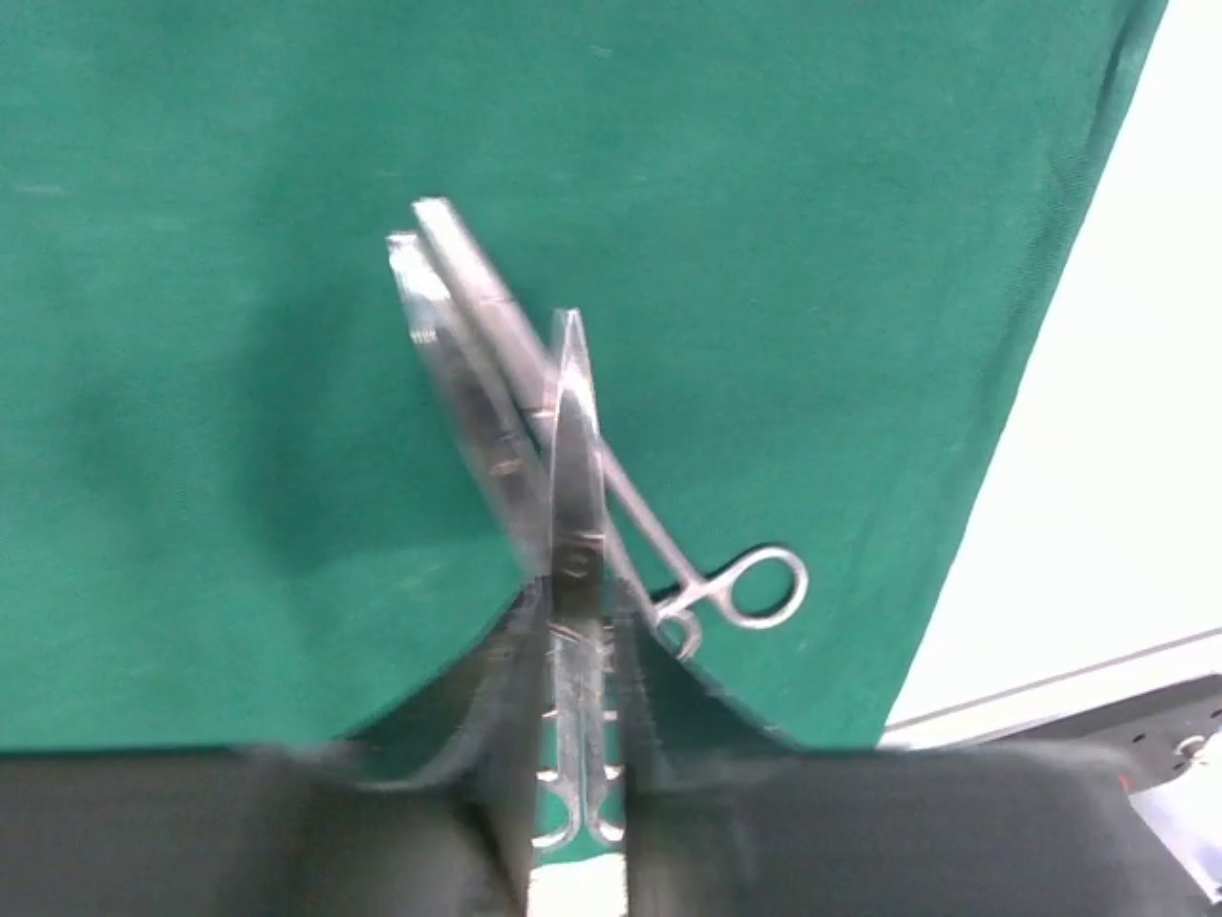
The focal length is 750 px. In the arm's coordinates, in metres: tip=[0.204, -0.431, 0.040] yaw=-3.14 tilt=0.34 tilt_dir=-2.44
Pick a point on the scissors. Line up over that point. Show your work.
Scissors: pixel (493, 310)
Spot straight below the gripper: (582, 587)
Offset right in the image ≈ -0.010 m
Offset up in the image ≈ 0.052 m
Image right, in the arm's axes = (cos(yaw), sin(yaw)) = (cos(-3.14), sin(-3.14)) = (-1.000, -0.002)
Image up, in the arm's axes = (-sin(yaw), cos(yaw)) = (0.002, -1.000)
Move = offset right × image right + offset up × image up = -0.010 × (-1.000, -0.002) + 0.052 × (0.002, -1.000) = (0.010, -0.052) m
New position = tip + move = (0.204, -0.431) + (0.010, -0.052) = (0.214, -0.483) m
Distance to move = √(0.010² + (-0.052)²) = 0.053 m
Lined up before moving (within 0.02 m)? 0.053 ≥ 0.02, so no
